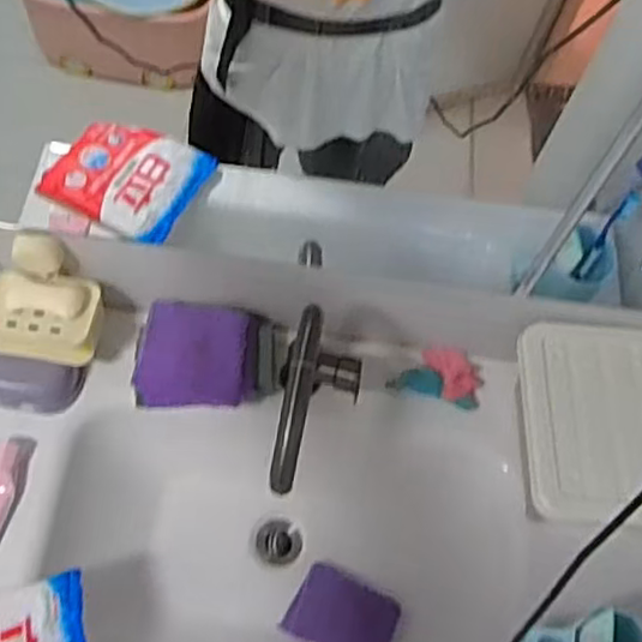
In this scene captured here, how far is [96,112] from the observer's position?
2.33 metres

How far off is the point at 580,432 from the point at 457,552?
0.23 meters

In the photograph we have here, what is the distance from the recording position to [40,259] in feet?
2.81

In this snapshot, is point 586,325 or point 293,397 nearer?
point 293,397

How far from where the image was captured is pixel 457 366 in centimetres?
96.3

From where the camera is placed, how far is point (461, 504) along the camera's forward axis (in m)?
0.97

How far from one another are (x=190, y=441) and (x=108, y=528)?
14.6 centimetres

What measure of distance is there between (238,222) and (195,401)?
290mm

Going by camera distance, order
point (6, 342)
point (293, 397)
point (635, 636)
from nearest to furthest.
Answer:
point (293, 397) → point (635, 636) → point (6, 342)

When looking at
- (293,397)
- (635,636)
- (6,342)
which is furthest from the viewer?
(6,342)

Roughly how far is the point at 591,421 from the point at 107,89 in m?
1.86

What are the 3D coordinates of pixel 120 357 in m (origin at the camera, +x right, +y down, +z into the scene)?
(-0.248, 0.044, 0.961)

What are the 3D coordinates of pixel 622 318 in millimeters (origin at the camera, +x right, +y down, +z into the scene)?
(339, -5, 922)

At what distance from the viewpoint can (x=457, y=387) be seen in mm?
952

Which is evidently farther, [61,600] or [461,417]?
[461,417]

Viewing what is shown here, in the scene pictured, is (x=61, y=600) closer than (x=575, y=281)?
Yes

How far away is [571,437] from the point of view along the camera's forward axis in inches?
33.08

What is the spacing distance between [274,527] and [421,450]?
8.34 inches

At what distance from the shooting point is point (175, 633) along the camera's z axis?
0.96 m

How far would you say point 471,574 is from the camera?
96.0 centimetres

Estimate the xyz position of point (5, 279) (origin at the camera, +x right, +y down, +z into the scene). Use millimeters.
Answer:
(-371, -49, 898)

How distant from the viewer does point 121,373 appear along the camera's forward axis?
0.96 m

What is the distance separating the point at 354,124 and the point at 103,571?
644mm
